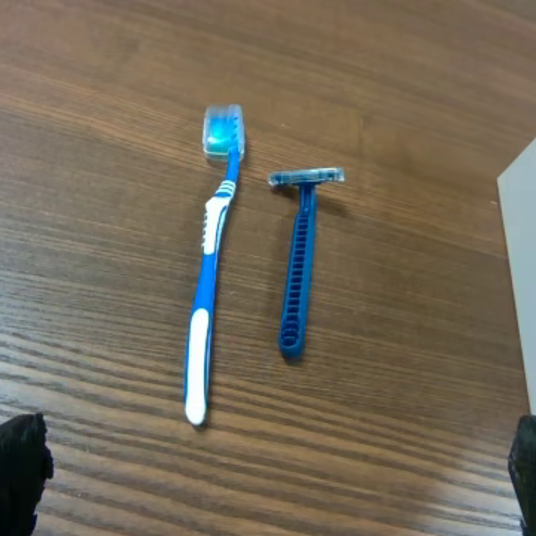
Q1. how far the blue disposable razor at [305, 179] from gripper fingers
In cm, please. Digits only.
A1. 20.1

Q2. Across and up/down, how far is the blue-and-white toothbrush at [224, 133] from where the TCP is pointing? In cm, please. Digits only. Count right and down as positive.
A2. [-3.4, -2.0]

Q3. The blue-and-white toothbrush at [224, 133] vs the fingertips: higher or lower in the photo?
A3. higher

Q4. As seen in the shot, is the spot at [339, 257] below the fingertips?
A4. no

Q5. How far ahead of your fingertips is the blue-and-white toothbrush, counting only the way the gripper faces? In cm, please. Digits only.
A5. 21.7

